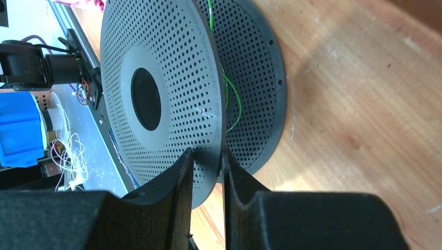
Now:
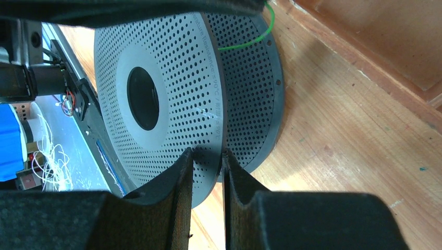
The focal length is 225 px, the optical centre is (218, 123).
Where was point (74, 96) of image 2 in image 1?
[88, 85]
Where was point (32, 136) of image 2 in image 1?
[51, 125]
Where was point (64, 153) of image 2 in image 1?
[80, 142]
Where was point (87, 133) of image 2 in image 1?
[100, 122]
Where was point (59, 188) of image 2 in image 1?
[75, 177]
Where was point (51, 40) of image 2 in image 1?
[68, 30]
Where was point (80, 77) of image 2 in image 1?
[94, 66]
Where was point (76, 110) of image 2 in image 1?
[91, 99]
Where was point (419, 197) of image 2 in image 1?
out of view
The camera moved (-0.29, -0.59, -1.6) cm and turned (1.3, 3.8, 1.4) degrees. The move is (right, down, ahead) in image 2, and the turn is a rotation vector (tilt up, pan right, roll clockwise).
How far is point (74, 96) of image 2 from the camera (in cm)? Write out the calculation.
Match in image 1: (88, 85)
Lens distortion: small
With the camera's turn undone = (88, 85) rotated by (-1.3, -3.8, -1.4) degrees = (67, 92)
Shift in x = 67 - 74 = -7 px, too small to triangulate
Depth ≈ 47.7 cm
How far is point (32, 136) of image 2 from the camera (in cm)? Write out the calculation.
Match in image 1: (51, 125)
Lens distortion: small
With the camera's turn undone = (51, 125) rotated by (-1.3, -3.8, -1.4) degrees = (27, 135)
Shift in x = 27 - 32 = -5 px, too small to triangulate
Depth ≈ 76.0 cm
